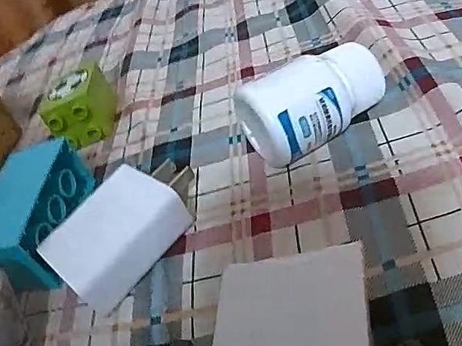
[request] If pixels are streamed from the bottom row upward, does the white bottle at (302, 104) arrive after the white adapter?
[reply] yes
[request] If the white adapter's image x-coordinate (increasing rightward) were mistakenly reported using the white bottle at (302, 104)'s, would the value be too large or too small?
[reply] too large
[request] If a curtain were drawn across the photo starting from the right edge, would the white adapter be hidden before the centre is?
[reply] no
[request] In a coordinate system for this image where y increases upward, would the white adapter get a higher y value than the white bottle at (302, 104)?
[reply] no
